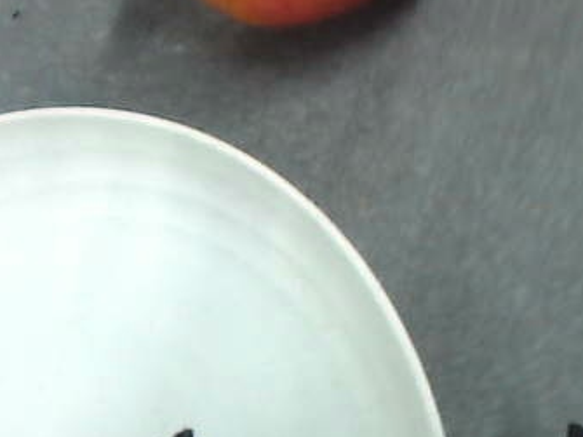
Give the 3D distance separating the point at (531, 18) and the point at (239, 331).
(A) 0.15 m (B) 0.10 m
B
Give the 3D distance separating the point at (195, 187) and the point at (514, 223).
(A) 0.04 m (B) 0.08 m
B
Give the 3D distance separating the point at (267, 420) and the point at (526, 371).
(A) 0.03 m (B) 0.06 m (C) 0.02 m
B
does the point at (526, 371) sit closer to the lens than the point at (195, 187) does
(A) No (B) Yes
B
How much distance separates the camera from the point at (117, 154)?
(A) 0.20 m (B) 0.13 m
A
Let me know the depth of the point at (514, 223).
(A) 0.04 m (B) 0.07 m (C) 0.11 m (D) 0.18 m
D
